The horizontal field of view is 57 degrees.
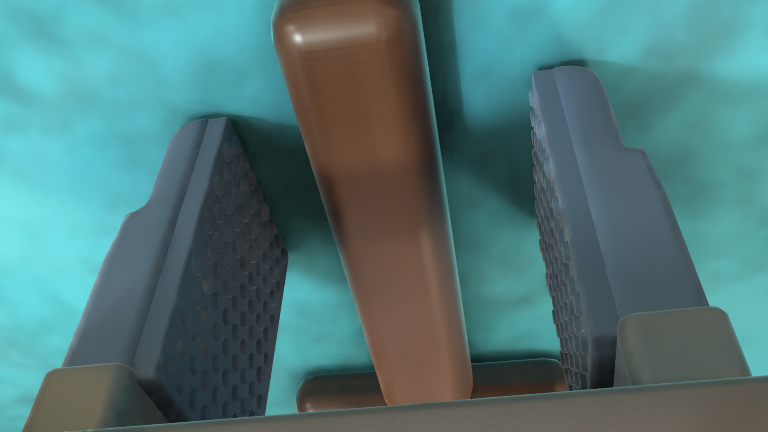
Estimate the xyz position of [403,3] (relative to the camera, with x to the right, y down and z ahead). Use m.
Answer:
(0.003, -0.029, 0.097)

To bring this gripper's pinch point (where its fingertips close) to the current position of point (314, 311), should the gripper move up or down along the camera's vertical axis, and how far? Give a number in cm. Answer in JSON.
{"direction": "down", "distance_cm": 3.0}

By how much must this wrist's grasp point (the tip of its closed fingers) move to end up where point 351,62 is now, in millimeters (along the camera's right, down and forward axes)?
(-7, -14, -31)

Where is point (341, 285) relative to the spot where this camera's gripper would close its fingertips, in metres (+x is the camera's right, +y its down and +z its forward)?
(-0.011, 0.023, 0.024)

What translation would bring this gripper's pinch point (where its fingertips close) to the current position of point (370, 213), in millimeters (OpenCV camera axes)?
(-4, 7, -11)

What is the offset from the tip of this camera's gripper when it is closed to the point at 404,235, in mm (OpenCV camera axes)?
(2, 11, -7)

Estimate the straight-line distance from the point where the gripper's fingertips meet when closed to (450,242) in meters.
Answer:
0.02

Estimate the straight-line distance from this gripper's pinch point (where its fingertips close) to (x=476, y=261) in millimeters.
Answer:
30

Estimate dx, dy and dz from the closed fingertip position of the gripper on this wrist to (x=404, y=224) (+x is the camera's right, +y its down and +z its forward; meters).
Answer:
(0.002, 0.009, -0.009)

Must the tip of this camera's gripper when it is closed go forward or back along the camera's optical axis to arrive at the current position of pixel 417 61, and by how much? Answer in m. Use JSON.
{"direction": "back", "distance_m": 0.029}

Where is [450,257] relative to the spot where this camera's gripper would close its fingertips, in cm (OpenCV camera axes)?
(1.1, 1.5, 0.2)

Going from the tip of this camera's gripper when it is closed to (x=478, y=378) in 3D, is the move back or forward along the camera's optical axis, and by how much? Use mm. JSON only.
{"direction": "forward", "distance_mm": 39}

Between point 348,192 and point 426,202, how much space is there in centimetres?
1.3

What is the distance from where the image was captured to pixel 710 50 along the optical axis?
0.11m

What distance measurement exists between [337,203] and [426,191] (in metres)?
0.01

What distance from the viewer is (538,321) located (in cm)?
16.4

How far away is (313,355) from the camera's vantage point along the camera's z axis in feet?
0.57

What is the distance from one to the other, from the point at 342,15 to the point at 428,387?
3.62 inches

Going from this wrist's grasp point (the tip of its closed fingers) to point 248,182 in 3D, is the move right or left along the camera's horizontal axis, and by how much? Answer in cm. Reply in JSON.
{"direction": "left", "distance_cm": 2.7}

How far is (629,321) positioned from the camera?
7.6 centimetres
